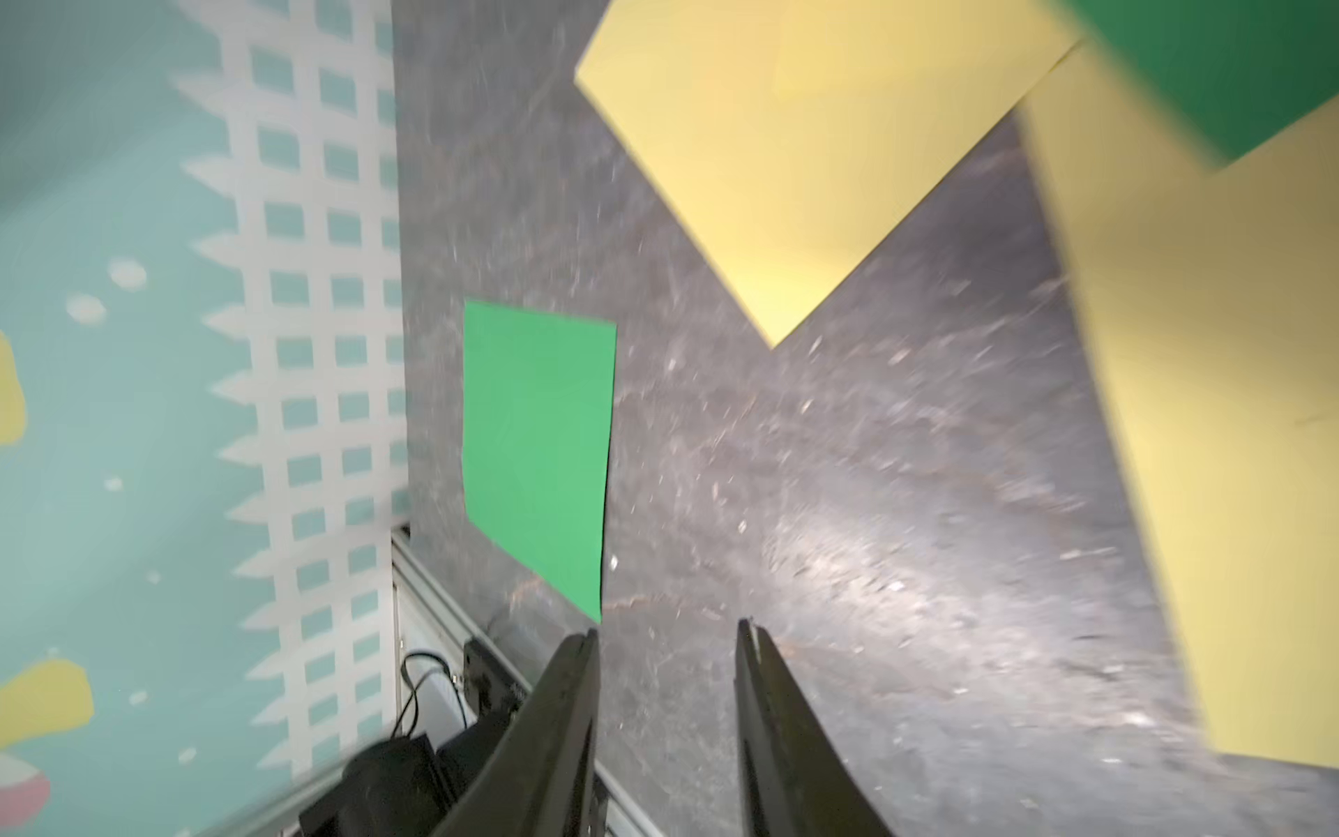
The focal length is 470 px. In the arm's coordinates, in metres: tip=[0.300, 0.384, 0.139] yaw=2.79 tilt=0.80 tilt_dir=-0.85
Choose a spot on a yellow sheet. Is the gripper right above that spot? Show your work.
Yellow sheet: at (1201, 254)
Going straight down, the gripper lands at: (873, 513)
Offset right in the picture ≈ 0.081 m
Offset up in the picture ≈ 0.085 m
Picture right, in the arm's axes = (cos(yaw), sin(yaw)) = (cos(2.79), sin(2.79)) = (-0.939, 0.344)
Picture up, in the arm's axes = (-sin(yaw), cos(yaw)) = (-0.344, -0.939)
Move = offset right × picture right + offset up × picture up = 0.081 × (-0.939, 0.344) + 0.085 × (-0.344, -0.939) = (-0.105, -0.052) m
Target = tip + move = (0.300, 0.384) + (-0.105, -0.052) = (0.195, 0.332) m
Distance to move = √((-0.105)² + (-0.052)²) = 0.117 m
Lined up (within 0.02 m)? 0.117 ≥ 0.02, so no
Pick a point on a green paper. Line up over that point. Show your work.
Green paper: at (537, 358)
Going straight down, the gripper lands at: (873, 513)
Offset right in the picture ≈ -0.231 m
Offset up in the picture ≈ 0.055 m
Picture right, in the arm's axes = (cos(yaw), sin(yaw)) = (cos(2.79), sin(2.79)) = (-0.939, 0.344)
Picture up, in the arm's axes = (-sin(yaw), cos(yaw)) = (-0.344, -0.939)
Move = offset right × picture right + offset up × picture up = -0.231 × (-0.939, 0.344) + 0.055 × (-0.344, -0.939) = (0.198, -0.131) m
Target = tip + move = (0.300, 0.384) + (0.198, -0.131) = (0.498, 0.253) m
Distance to move = √(0.198² + (-0.131)²) = 0.237 m
Already lined up (within 0.02 m)? 0.237 ≥ 0.02, so no
